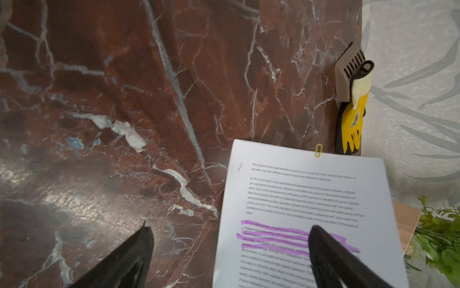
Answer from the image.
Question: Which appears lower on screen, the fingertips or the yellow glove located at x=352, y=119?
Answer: the fingertips

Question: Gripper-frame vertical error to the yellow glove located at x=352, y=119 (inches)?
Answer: down 1.5in

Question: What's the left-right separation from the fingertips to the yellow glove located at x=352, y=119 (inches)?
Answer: right 11.5in

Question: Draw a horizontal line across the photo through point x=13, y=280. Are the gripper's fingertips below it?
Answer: no

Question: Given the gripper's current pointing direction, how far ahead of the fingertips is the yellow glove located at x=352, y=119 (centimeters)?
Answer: 30.2cm

